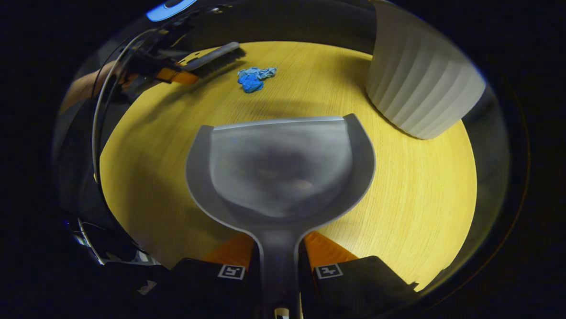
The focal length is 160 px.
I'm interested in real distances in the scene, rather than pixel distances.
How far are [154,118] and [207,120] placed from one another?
0.206 m

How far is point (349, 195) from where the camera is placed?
0.138 meters

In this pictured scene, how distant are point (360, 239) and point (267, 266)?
0.415ft

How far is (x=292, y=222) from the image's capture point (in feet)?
0.457

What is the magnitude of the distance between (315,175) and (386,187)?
10.8 centimetres

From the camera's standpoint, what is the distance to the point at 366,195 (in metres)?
0.171

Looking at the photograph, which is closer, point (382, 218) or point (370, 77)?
point (382, 218)

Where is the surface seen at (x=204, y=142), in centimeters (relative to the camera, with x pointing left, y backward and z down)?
(10.2, -17.9, -2.5)

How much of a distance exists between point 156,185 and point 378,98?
1.397 feet

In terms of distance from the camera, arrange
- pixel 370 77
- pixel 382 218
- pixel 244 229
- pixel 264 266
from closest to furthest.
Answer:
pixel 264 266, pixel 244 229, pixel 382 218, pixel 370 77

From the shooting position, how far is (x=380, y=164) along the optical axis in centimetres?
18.7

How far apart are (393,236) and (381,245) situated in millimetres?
22

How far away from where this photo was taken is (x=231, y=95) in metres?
0.272

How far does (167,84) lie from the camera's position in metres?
0.356

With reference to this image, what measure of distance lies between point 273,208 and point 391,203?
0.157 meters

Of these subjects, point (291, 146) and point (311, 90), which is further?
point (311, 90)

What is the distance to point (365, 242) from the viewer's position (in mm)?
145

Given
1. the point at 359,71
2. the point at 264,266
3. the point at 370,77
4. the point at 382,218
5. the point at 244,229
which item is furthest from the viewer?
the point at 359,71

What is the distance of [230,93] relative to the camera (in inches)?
10.81

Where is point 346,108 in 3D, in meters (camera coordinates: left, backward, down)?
(-0.110, -0.234, -0.100)

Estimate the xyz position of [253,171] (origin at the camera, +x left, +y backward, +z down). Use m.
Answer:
(0.034, -0.177, 0.016)

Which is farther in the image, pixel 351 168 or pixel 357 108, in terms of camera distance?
pixel 357 108

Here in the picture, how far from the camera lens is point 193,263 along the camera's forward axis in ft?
0.194
